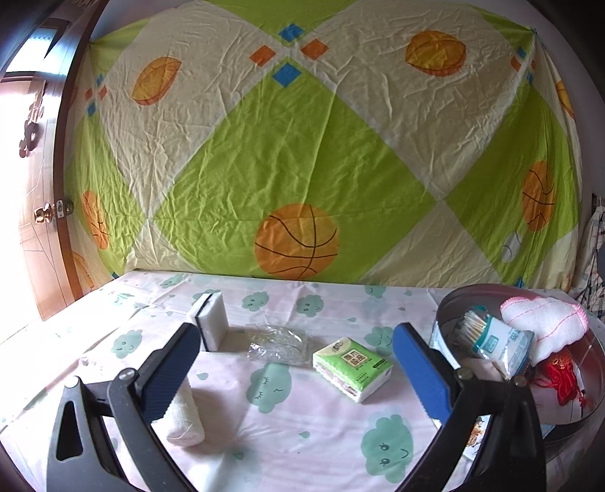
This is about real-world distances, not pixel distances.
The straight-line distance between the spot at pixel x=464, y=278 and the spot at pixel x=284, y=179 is 40 centimeters.
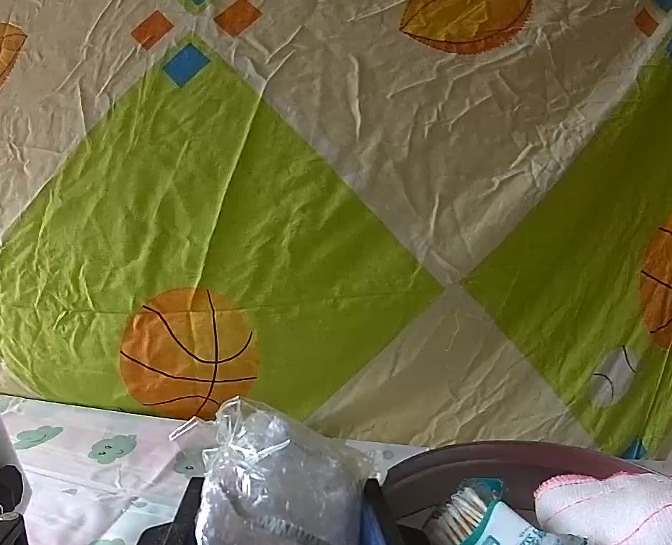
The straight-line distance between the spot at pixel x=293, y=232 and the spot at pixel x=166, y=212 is 12 centimeters.
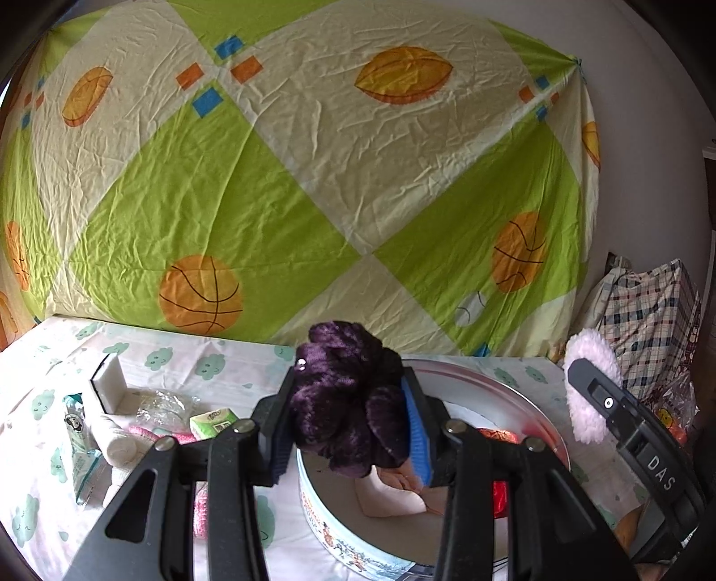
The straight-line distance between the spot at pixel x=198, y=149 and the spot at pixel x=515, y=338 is 67 centimeters.
